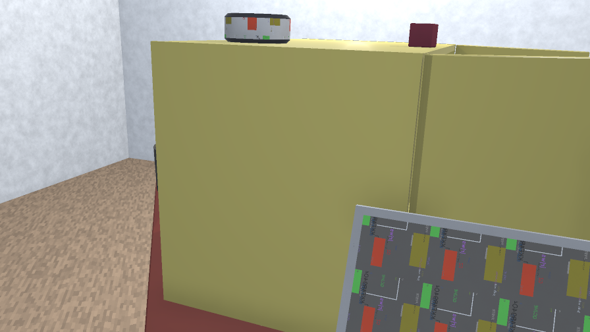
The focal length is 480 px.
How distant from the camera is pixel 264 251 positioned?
0.549 m

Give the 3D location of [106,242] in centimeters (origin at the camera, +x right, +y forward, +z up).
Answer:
(-98.5, 249.6, -40.1)

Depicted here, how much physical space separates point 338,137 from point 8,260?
7.662 feet

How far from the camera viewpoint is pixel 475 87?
44.4 cm

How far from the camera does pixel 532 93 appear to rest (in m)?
0.460

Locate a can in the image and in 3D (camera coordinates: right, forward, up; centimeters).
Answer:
[257, 28], at (-4.6, 57.9, 16.6)

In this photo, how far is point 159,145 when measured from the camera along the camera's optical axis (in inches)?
22.28

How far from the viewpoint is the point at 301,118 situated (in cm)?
49.2

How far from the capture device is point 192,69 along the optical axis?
0.524 m

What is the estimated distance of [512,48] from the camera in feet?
2.526

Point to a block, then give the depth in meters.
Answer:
[423,35], 0.631 meters

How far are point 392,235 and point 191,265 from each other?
27.1 cm

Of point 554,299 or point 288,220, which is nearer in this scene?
point 554,299

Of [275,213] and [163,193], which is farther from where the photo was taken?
[163,193]

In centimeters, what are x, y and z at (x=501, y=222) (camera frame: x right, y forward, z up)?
(21.4, 49.4, -5.8)

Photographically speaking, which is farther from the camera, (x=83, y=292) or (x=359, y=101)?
(x=83, y=292)

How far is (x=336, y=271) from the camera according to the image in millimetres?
521

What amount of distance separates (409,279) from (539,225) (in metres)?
0.175

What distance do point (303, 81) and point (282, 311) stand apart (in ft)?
0.884
